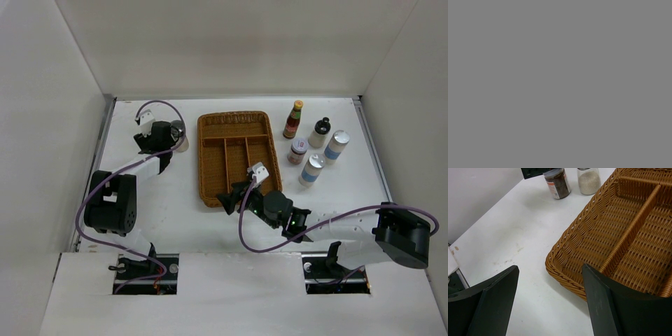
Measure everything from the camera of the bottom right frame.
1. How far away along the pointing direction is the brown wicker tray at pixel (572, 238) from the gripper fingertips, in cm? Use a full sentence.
Measured along the approach axis, the fingertips are short of the brown wicker tray at pixel (572, 238) by 13.2 centimetres.
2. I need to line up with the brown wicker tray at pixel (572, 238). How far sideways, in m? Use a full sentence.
The lateral shift required before the jaws line up with the brown wicker tray at pixel (572, 238) is 0.043 metres right.
